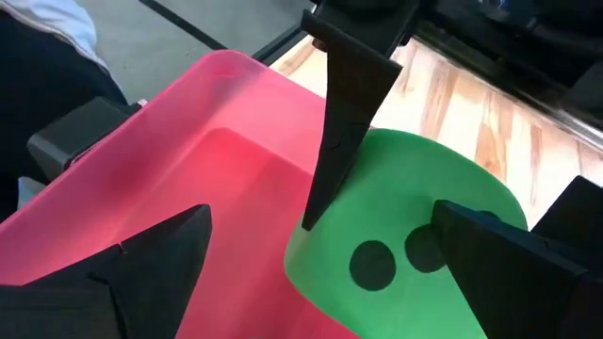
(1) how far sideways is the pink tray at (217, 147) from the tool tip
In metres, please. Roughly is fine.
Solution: 0.07 metres to the left
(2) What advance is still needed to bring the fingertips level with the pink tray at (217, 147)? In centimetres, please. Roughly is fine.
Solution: about 13 centimetres
